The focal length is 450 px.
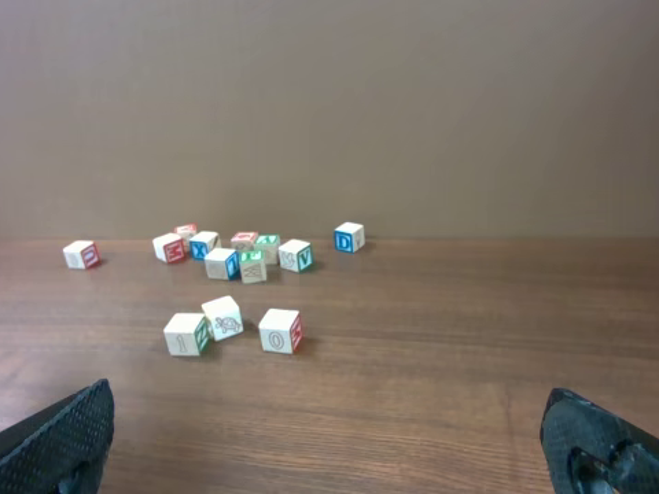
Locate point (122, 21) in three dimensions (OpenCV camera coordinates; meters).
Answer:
(-0.265, -0.290, 0.565)

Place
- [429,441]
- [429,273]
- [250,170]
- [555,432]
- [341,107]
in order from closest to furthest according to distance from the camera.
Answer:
[555,432]
[429,441]
[429,273]
[341,107]
[250,170]

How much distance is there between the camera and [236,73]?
1.874 ft

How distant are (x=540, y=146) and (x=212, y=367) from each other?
0.46 metres

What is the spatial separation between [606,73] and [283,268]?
439 mm

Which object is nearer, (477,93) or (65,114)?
(477,93)

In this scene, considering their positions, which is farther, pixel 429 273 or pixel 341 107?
pixel 341 107

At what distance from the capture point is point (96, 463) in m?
0.09

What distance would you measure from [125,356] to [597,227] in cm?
58.3

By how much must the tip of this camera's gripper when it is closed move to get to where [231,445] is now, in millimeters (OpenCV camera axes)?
(-71, 110, 228)

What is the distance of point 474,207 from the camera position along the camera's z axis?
597 millimetres

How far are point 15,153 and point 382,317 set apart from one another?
0.62 meters

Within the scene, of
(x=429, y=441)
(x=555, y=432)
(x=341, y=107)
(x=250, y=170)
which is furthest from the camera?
(x=250, y=170)

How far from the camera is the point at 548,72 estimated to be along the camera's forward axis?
0.51 metres

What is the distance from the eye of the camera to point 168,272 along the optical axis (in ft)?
1.93

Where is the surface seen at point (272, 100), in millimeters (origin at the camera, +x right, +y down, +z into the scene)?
(-74, -190, 579)

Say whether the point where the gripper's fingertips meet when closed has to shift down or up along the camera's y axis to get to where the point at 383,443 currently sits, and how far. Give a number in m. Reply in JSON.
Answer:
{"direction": "down", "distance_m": 0.105}

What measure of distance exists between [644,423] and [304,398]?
0.25 metres

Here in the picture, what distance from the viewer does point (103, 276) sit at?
590mm

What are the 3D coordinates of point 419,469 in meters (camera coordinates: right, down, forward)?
(0.059, 0.147, 0.293)

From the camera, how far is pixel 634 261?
51.6 centimetres

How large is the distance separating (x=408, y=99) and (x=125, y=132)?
399 mm

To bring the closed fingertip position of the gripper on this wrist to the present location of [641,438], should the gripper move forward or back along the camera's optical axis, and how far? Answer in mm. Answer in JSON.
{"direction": "back", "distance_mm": 25}

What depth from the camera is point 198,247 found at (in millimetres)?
609

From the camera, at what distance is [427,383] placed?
1.196 ft

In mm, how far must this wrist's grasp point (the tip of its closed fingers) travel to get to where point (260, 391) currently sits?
295
